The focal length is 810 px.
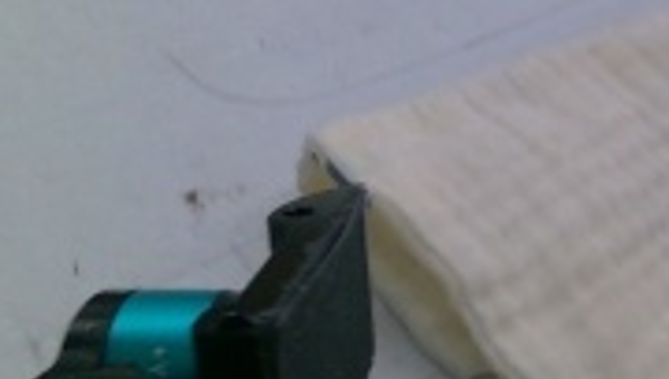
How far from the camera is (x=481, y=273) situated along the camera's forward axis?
0.15m

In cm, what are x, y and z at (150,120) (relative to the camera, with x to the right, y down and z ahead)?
(-4.2, -1.6, 20.4)

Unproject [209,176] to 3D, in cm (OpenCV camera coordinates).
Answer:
(-2.6, -0.3, 19.0)

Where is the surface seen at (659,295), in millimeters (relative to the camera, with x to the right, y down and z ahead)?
(67, 22, 157)

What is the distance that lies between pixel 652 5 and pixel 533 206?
117 millimetres

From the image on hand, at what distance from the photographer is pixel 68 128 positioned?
0.20 meters

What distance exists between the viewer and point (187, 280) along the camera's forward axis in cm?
16.9

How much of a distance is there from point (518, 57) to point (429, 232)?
90 mm

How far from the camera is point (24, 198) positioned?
0.19m

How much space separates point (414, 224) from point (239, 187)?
0.166ft

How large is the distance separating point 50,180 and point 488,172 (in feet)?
0.31

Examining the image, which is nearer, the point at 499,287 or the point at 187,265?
the point at 499,287

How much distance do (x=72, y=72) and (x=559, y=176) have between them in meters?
0.12

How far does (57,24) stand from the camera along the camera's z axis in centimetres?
23.2

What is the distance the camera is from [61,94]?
0.693ft

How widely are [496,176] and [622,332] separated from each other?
4.1 cm

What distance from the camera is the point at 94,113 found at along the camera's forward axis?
206mm

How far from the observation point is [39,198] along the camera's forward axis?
186 millimetres

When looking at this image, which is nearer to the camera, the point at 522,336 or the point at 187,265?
the point at 522,336

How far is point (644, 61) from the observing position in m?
0.19
